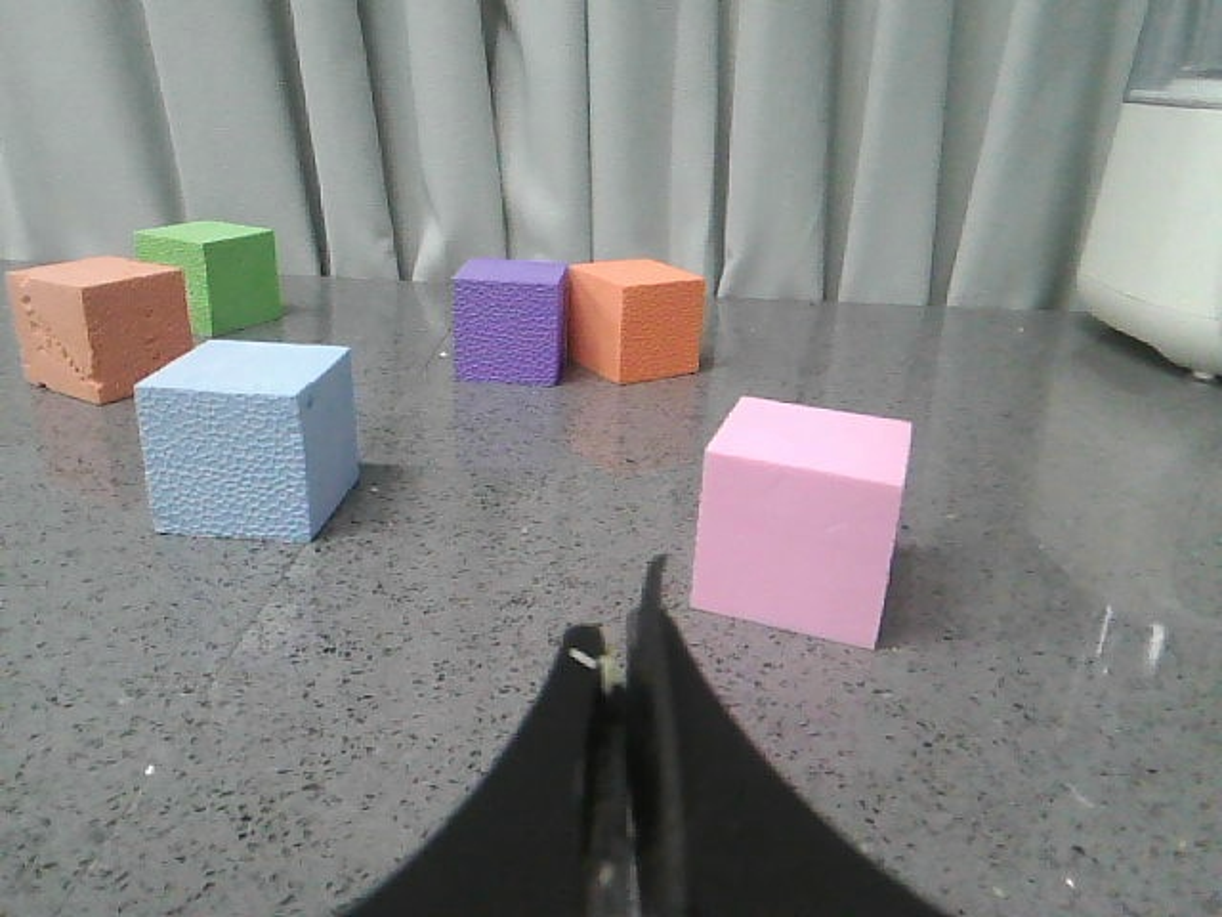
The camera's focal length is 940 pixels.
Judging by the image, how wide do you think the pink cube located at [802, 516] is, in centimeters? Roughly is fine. 6 centimeters
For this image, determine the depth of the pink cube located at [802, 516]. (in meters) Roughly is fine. 0.30 meters
